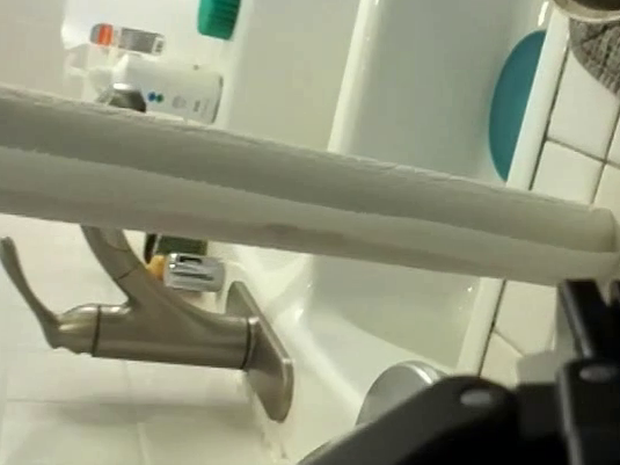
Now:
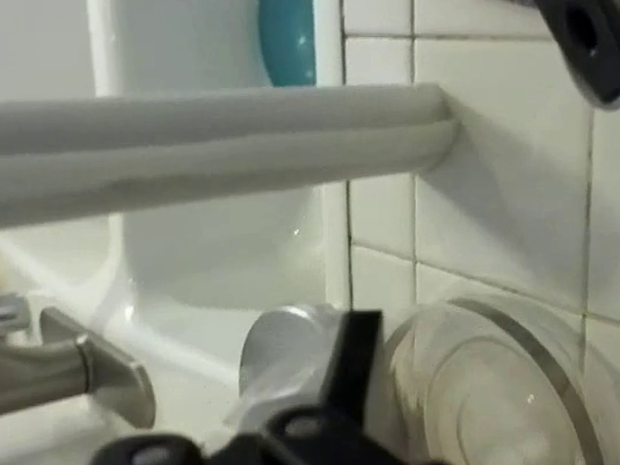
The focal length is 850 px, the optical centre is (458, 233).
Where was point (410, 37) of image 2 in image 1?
[603, 160]
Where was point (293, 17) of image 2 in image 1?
[519, 98]
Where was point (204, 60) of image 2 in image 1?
[437, 108]
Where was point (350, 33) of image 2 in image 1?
[551, 137]
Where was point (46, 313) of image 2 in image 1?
[236, 286]
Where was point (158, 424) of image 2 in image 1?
[285, 424]
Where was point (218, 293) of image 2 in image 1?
[378, 323]
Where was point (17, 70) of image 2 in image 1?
[285, 68]
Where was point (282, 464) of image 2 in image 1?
on the gripper
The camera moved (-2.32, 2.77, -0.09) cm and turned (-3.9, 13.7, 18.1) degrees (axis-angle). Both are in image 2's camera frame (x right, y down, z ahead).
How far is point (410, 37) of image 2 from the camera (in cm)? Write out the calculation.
Same point in image 1: (603, 160)
Lens distortion: small
Without the rotation = (603, 160) rotated by (3.9, -13.7, -18.1) degrees = (363, 93)
Shift in y = 93 - 37 = 56 px
Pixels from centre = 93 - 233 = -140 px
Depth = (focal length × move down - pixels from centre × move ahead) / shift = (850 × 2.77 - (-140) × (-0.09)) / 56 = (2354.5 - 12.6) / 56 = 2341.9 / 56 = 41.8 cm
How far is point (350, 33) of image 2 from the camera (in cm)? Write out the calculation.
Same point in image 1: (551, 137)
Lens distortion: small
Without the rotation = (551, 137) rotated by (3.9, -13.7, -18.1) degrees = (305, 85)
Shift in y = 85 - 33 = 52 px
Pixels from centre = 85 - 233 = -148 px
Depth = (focal length × move down - pixels from centre × move ahead) / shift = (850 × 2.77 - (-148) × (-0.09)) / 52 = (2354.5 - 13.32) / 52 = 2341.18 / 52 = 45.0 cm
